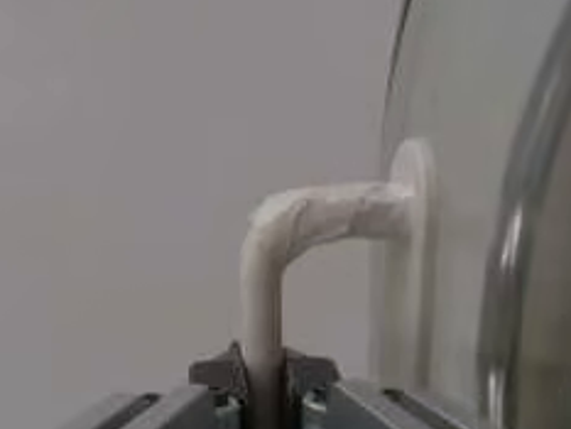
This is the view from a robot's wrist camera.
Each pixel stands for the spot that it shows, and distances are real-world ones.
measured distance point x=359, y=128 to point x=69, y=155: 7.5 in
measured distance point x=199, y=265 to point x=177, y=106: 4.1 in
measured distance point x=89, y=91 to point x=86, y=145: 1.4 in
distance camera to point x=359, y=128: 21.2 in
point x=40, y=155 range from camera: 20.0 in
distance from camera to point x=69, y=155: 20.1 in
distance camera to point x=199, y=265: 20.7 in
